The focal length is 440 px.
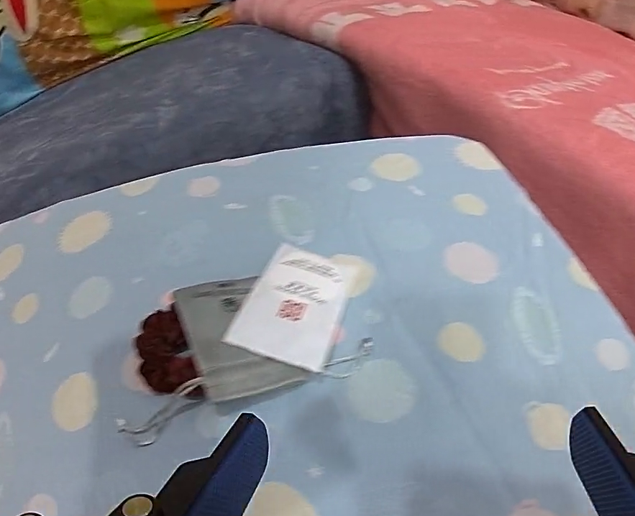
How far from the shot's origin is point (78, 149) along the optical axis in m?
0.54

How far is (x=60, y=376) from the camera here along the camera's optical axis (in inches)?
12.05

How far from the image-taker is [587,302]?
12.67 inches

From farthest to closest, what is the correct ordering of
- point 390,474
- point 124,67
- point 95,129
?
point 124,67 → point 95,129 → point 390,474

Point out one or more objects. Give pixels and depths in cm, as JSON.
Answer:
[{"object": "white paper tag", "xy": [293, 306], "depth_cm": 31.5}, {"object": "flat grey pouch", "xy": [228, 350], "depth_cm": 28.4}, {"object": "table", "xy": [414, 343], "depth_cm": 30.7}, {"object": "dark red scrunchie", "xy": [159, 353], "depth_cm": 28.7}]

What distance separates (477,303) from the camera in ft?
1.07

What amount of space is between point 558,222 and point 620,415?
0.926 feet

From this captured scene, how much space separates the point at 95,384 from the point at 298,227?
8.67 inches

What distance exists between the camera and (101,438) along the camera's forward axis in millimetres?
270

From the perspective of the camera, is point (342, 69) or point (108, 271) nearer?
point (108, 271)

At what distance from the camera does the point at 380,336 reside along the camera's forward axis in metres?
0.31

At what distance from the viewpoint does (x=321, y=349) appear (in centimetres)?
29.2

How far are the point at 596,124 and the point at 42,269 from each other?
642 millimetres

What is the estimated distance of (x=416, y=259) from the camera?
1.195 feet

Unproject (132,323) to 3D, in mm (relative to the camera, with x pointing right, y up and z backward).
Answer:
(-153, -50, -337)

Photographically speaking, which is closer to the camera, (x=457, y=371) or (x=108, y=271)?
(x=457, y=371)

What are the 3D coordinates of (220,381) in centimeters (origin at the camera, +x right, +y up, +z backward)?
(-6.4, -7.6, -26.9)

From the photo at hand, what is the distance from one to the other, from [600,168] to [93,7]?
2.957 ft
